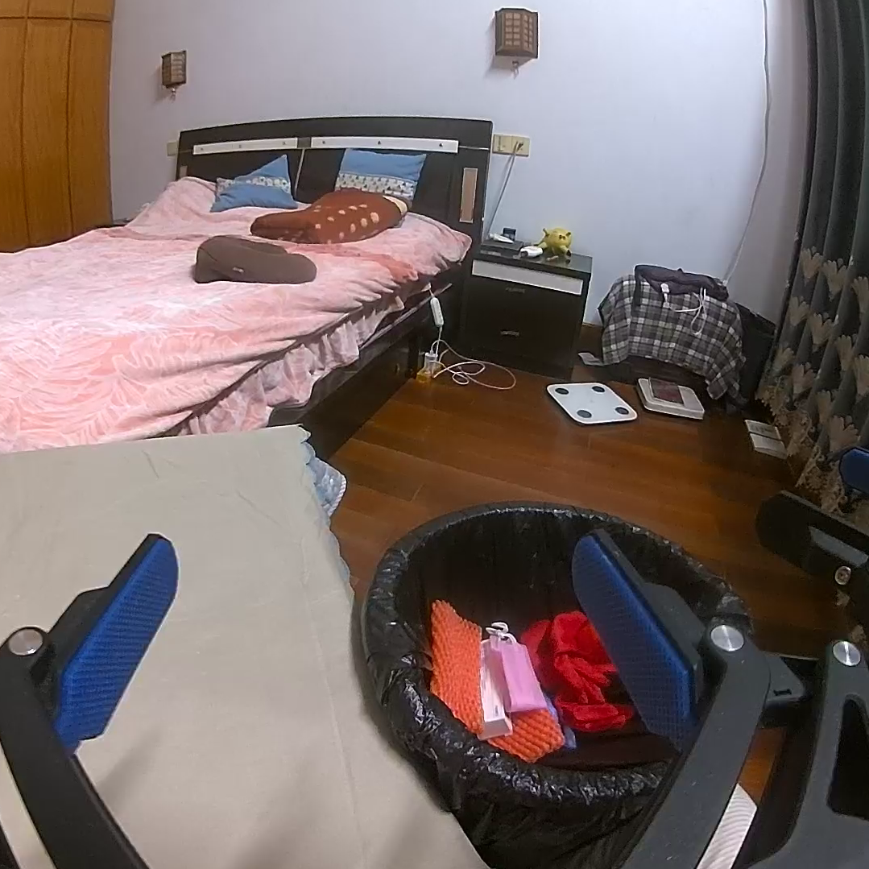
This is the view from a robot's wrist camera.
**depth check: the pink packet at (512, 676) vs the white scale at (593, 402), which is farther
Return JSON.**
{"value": "white scale"}

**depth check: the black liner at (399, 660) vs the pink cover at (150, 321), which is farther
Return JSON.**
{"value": "pink cover"}

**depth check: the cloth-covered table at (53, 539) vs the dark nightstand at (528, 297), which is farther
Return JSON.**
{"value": "dark nightstand"}

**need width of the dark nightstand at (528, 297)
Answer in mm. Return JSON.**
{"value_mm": 505}

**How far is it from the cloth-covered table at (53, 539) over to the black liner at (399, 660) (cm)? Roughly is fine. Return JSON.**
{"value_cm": 36}

